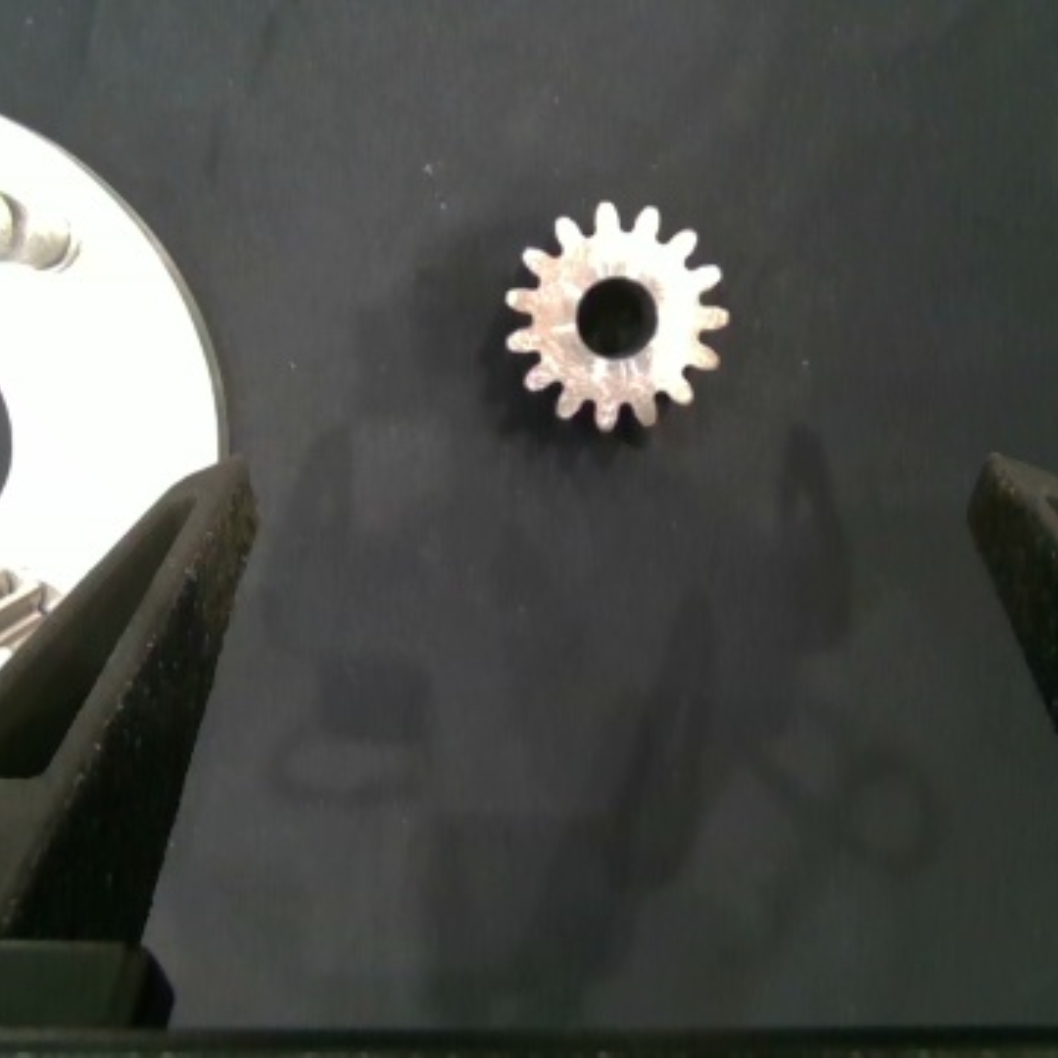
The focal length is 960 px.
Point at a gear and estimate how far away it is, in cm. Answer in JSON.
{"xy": [618, 312], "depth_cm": 20.3}
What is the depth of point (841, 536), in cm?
21.4
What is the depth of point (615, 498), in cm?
21.3
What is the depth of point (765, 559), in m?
0.216
